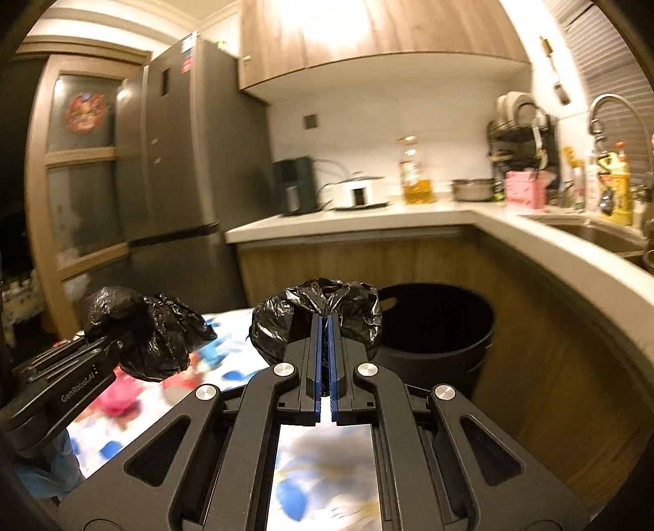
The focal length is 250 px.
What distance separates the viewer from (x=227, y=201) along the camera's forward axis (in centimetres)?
102.6

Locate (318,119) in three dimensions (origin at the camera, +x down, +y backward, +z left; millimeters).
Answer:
(-837, -1315, 35)

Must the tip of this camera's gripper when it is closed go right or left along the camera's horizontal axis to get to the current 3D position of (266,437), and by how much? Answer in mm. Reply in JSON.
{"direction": "left", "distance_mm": 17}

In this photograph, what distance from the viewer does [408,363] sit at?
0.828 feet

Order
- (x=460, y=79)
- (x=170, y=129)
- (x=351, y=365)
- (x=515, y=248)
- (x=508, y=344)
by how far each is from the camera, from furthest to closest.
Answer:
1. (x=460, y=79)
2. (x=170, y=129)
3. (x=508, y=344)
4. (x=515, y=248)
5. (x=351, y=365)

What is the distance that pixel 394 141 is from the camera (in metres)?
1.248

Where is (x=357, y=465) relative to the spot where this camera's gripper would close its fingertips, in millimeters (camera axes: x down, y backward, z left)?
(175, -60, -33)

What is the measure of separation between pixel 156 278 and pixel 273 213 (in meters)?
0.766

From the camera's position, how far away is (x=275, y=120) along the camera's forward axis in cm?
137.7

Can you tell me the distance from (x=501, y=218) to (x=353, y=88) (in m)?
1.167

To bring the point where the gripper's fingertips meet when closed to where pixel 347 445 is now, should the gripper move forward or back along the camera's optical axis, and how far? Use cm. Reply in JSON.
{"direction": "forward", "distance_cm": 9.0}

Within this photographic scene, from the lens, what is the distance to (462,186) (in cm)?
103.1

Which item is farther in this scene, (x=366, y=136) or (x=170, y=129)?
(x=366, y=136)

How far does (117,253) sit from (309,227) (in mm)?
1159

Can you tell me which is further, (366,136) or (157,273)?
(366,136)

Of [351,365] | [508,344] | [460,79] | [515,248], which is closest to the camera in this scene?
[351,365]

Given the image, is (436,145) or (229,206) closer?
(229,206)

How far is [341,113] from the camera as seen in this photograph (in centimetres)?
127.2

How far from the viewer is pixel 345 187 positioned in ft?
3.568

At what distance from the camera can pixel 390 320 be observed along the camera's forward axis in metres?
0.455

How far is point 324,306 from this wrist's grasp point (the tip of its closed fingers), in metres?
0.013

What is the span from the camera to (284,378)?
2.99 inches

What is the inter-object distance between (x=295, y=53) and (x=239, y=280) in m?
1.145

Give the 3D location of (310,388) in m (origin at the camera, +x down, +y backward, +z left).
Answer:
(0.044, -0.077, 0.005)

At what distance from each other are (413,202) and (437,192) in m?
0.263

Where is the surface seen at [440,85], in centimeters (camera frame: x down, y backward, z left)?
(-101.3, -105.9, -67.0)

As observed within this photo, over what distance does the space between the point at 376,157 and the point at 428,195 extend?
0.400 metres
